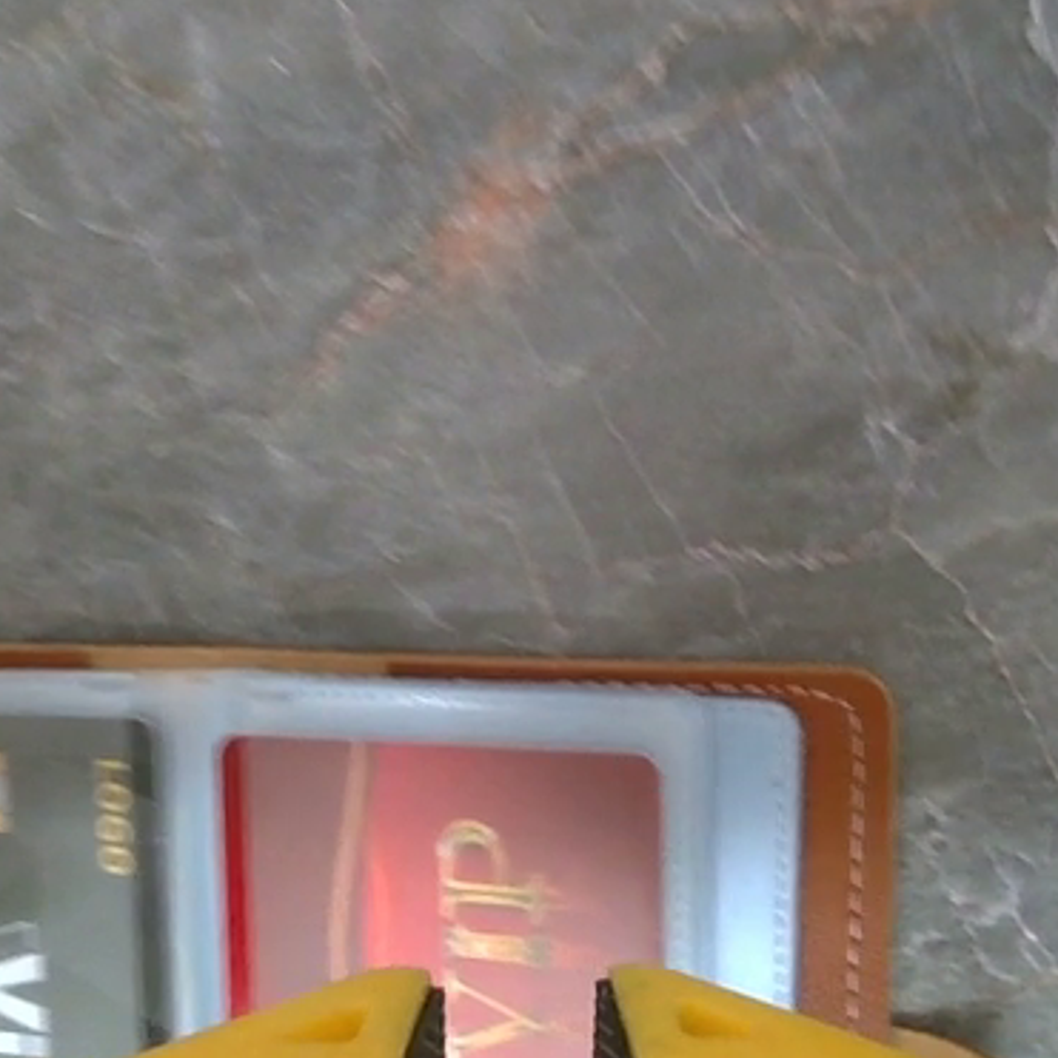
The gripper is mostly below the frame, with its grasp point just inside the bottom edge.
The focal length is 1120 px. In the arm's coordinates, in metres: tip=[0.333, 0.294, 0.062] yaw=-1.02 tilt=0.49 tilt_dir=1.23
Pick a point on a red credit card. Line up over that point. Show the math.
Red credit card: at (500, 868)
Spot straight below the gripper: (611, 892)
Error right in the image ≈ -0.013 m
Error up in the image ≈ 0.001 m
Image right, in the arm's axes = (cos(yaw), sin(yaw)) = (cos(-1.02), sin(-1.02)) = (0.523, -0.852)
Image up, in the arm's axes = (-sin(yaw), cos(yaw)) = (0.852, 0.523)
Move = error right · image right + error up · image up = -0.013 · (0.523, -0.852) + 0.001 · (0.852, 0.523) = (-0.006, 0.012) m
Goal = tip + move = (0.333, 0.294) + (-0.006, 0.012) = (0.327, 0.306) m
Length of the move = √((-0.006)² + 0.012²) = 0.013 m
Lined up already (within 0.02 m)? 0.013 < 0.02, so yes
